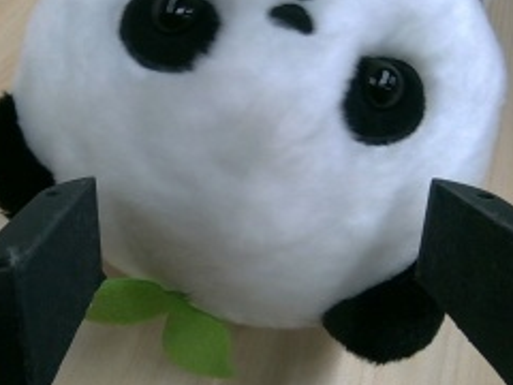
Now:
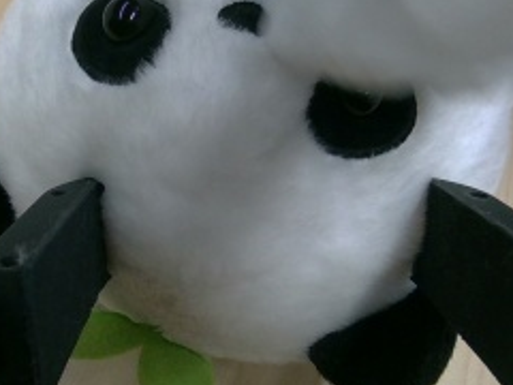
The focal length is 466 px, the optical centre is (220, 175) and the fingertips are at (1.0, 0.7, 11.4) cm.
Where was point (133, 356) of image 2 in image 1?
[160, 321]
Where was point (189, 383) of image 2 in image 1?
[208, 347]
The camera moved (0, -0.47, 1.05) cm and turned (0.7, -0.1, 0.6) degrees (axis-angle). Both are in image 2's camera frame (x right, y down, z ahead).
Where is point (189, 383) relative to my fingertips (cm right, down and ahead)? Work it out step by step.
Match in image 1: (208, 347)
Lens distortion: small
With the camera's turn undone = (208, 347) rotated by (-0.7, 0.1, -0.6) degrees = (211, 354)
Disparity in y = 354 - 383 = -29 px
Pixels from centre = 354 - 175 = 179 px
Depth = (focal length · move down - pixels from centre · move ahead) / disparity = (466 · (-0.47) - 179 · 1.05) / (-29) = (-219.02 - 187.95) / (-29) = -406.97 / (-29) = 14.0 cm
Right of the camera = (x - centre x) · depth / focal length = (189 - 220) · 14.0 / 466 = -0.9 cm
Down from the camera = (y - centre y) · depth / focal length = (383 - 175) · 14.0 / 466 = 6.2 cm
From the fingertips = (right, down, depth) - fingertips = (-0.9, 6.2, 14.0) - (1.0, 0.7, 11.4) = (-1.9, 5.5, 2.6) cm
If I closed now, would that point be between the fingertips? no
